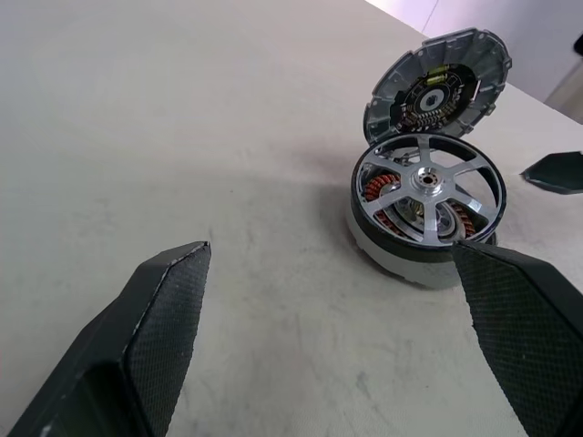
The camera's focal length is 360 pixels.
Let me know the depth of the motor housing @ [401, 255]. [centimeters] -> 19.1 centimetres
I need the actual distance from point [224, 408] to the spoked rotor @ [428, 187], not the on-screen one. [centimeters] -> 14.8 centimetres
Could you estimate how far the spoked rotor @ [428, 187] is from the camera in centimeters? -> 19.4 centimetres
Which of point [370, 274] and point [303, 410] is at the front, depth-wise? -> point [303, 410]
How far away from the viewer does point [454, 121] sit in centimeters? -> 21.6 centimetres
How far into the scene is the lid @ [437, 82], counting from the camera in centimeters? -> 19.7 centimetres
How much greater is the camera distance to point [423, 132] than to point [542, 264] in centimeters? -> 14.1 centimetres
